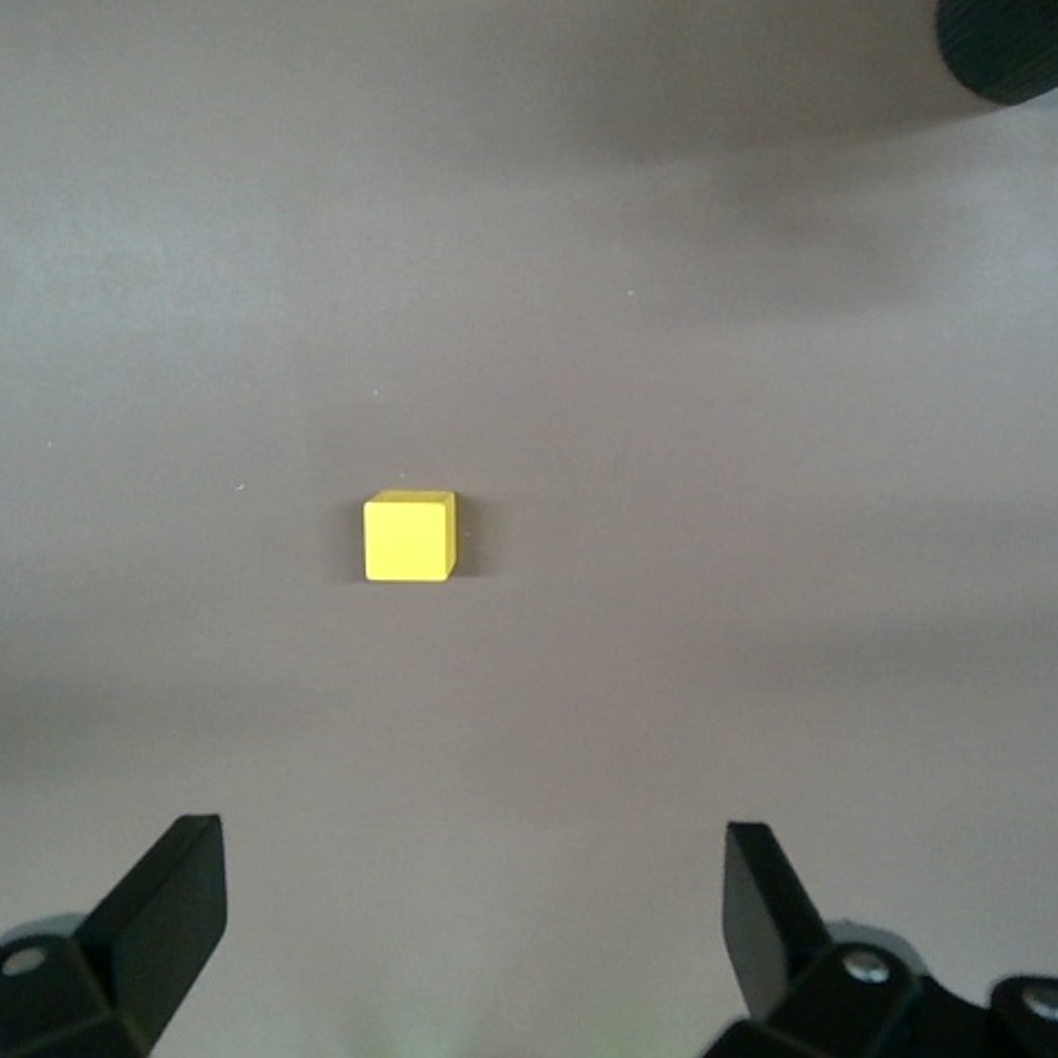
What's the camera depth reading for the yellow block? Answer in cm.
~51.5 cm.
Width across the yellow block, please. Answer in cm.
~5.5 cm.
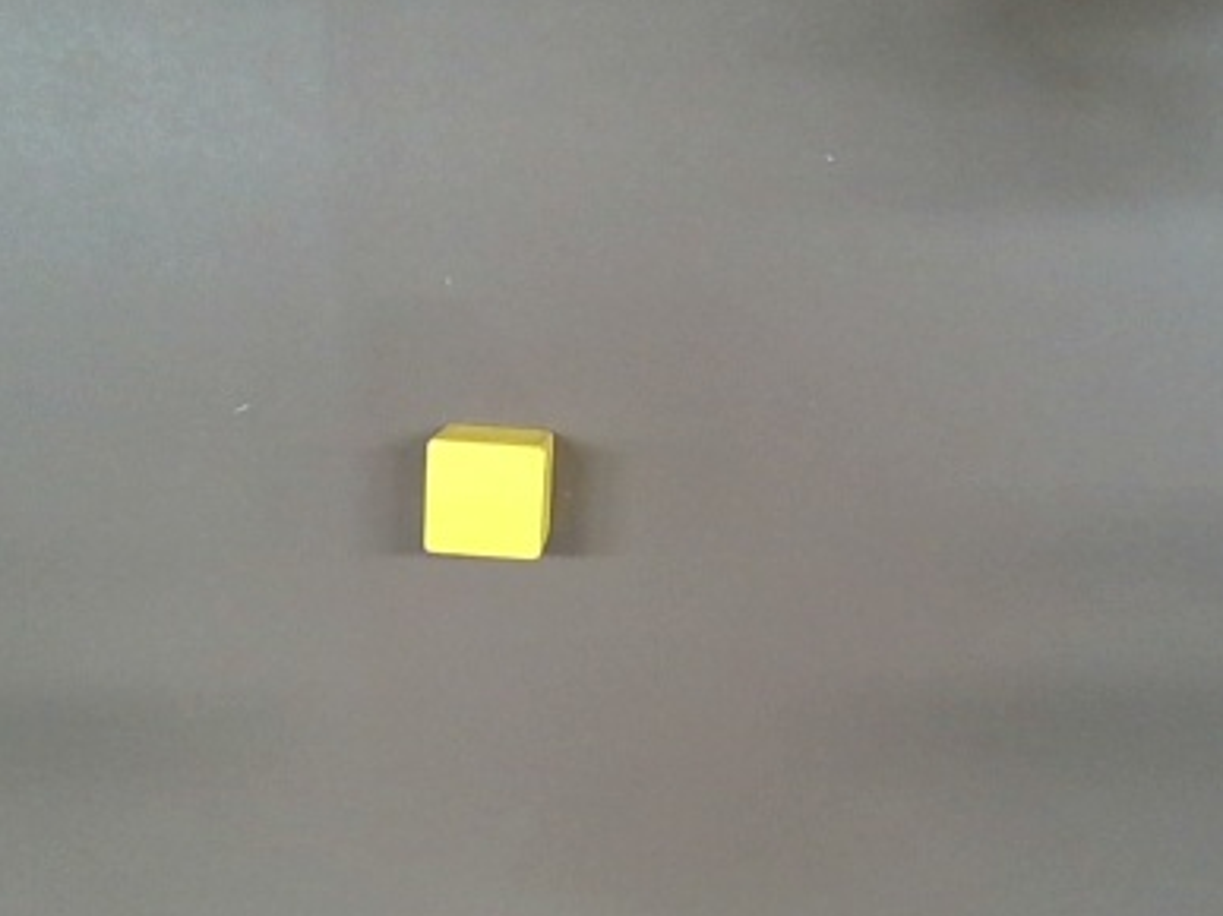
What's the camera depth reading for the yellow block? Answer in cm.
~51.0 cm.
